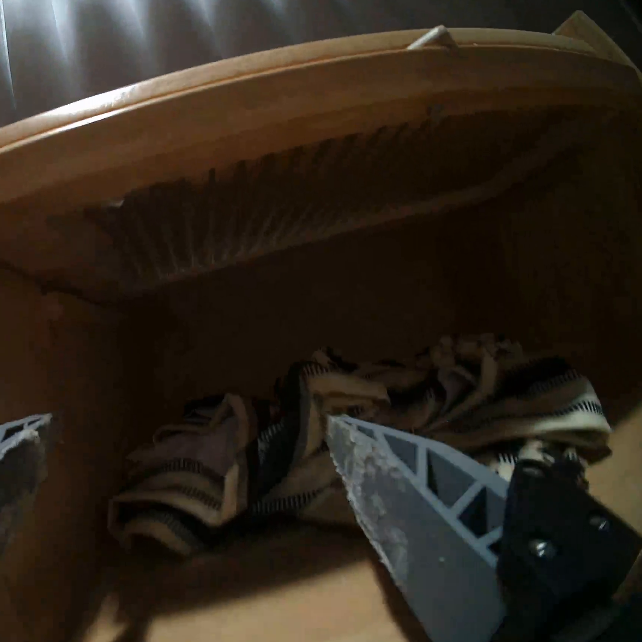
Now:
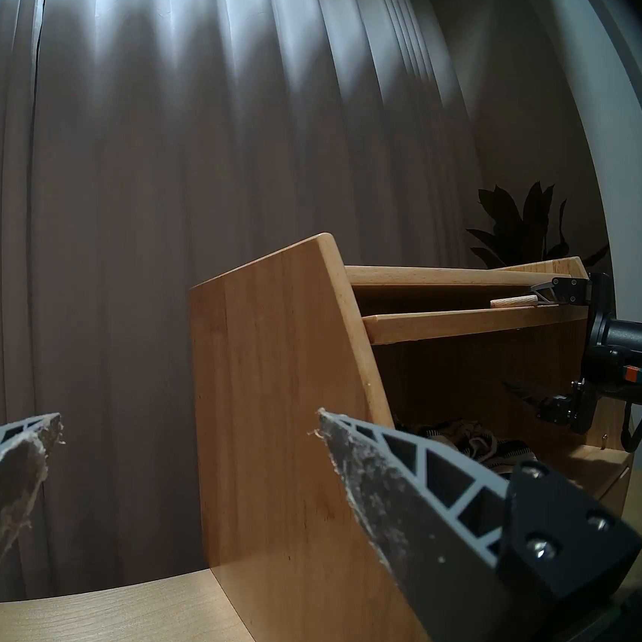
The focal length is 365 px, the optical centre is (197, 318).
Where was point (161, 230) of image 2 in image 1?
hidden
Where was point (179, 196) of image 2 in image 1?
hidden
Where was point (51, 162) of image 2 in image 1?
hidden
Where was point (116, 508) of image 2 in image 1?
hidden
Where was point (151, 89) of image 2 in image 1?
[121, 69]
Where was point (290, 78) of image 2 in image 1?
[271, 1]
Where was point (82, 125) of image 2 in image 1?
hidden
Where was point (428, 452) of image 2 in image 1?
on the gripper
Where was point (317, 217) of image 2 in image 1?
hidden
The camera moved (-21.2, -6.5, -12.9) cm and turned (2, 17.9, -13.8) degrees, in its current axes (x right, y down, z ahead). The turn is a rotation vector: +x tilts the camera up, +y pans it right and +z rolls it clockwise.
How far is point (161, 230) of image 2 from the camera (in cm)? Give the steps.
Match in image 1: hidden, so can't triangulate
Depth ≈ 105.2 cm
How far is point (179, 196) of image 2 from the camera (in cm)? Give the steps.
Match in image 1: hidden, so can't triangulate
Depth ≈ 109.1 cm
